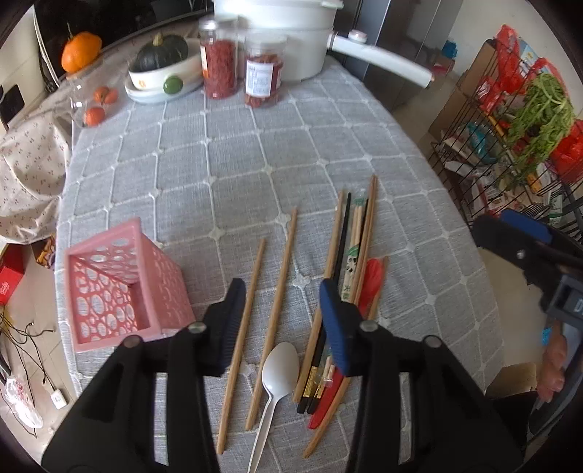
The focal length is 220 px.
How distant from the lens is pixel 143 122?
11.29 inches

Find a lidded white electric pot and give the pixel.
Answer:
[287,32]

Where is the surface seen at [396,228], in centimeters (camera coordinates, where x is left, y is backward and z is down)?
(-14.0, -24.8, -0.1)

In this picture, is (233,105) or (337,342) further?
(233,105)

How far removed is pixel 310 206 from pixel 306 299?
10.3 cm

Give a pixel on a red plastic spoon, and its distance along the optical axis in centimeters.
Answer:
(371, 276), 21.0 centimeters

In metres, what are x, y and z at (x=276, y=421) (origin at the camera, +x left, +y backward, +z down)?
(0.005, -0.152, 0.181)

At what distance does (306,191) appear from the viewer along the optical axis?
0.26 meters

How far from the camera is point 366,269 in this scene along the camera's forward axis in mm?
214

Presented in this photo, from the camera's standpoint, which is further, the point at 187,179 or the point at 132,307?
the point at 187,179

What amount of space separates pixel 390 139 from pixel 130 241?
0.37 meters

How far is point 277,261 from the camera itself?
22.2 centimetres

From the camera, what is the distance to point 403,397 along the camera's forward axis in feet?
0.53

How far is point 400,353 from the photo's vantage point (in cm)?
6.5

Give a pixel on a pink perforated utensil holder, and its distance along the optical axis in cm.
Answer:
[120, 287], 17.2 cm

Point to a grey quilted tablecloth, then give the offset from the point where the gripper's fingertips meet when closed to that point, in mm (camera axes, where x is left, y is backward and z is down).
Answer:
[254, 153], offset (34, -145, -132)

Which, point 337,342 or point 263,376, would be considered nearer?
point 337,342

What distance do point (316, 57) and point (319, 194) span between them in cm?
27.3

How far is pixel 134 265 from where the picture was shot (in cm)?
16.2

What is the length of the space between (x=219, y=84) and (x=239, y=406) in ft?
1.39

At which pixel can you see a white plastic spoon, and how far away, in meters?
(278, 370), 0.167 meters

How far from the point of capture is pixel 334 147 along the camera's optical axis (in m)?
0.29
